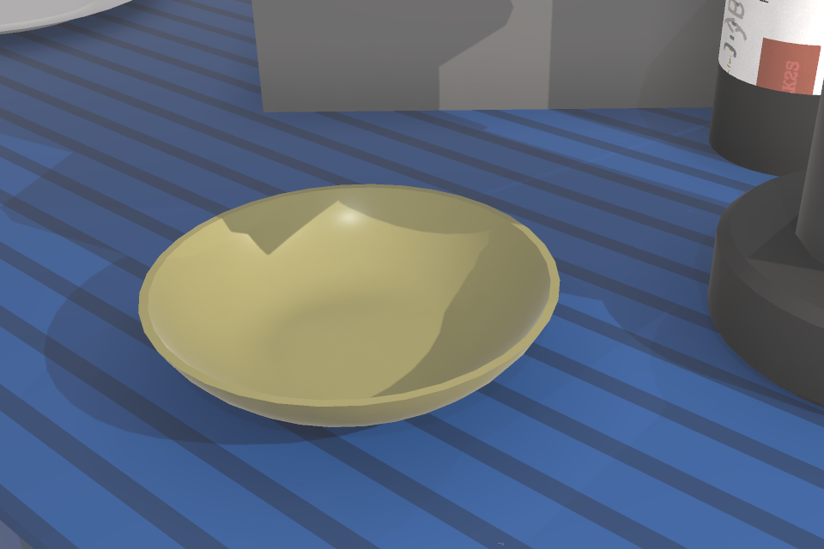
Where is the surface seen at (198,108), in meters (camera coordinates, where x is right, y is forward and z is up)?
(-0.114, 0.570, 0.089)

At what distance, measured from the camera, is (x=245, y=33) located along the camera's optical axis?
26.59 inches

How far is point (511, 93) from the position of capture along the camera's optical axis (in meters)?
0.553

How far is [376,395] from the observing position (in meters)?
0.345

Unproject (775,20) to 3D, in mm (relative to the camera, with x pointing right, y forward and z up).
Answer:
(154, 452, 108)

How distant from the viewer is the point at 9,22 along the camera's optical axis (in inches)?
27.29

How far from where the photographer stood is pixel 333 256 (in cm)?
40.8

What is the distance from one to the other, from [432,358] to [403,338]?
1.6 centimetres

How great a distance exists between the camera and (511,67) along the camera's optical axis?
21.46 inches

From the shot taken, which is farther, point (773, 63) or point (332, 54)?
point (332, 54)

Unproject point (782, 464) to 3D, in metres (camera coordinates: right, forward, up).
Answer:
(0.111, 0.318, -0.057)

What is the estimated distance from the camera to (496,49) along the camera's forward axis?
0.540 metres

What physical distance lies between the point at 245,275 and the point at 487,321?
0.092 meters

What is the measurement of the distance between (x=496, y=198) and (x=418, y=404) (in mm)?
185

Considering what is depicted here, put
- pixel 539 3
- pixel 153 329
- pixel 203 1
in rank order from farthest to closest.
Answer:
pixel 203 1
pixel 539 3
pixel 153 329

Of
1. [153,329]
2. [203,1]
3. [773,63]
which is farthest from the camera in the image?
[203,1]

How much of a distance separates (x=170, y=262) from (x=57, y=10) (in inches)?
16.26

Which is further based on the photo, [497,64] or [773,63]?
[497,64]

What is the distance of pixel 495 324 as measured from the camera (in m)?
0.366

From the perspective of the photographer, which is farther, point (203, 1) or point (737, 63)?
point (203, 1)

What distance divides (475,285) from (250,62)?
0.299 metres

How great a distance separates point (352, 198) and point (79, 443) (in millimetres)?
139

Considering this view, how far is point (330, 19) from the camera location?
53.5 cm
